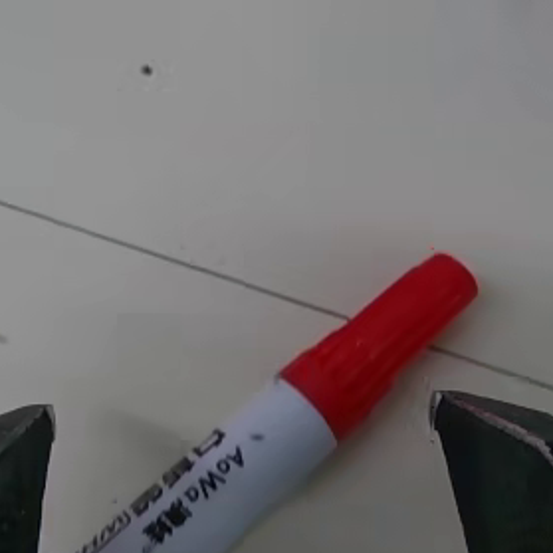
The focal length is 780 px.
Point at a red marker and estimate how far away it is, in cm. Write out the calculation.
Pixel: (183, 524)
Opposite edges: (196, 448), (260, 516)
Apparent span = √((260 − 196)² + (516 − 448)²) = 93 px
True span ≈ 1.4 cm
Depth = focal length × true span / apparent span = 780 × 1.4 / 93 = 11.7 cm
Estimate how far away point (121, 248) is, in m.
0.145
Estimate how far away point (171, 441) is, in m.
0.130
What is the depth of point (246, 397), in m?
0.133
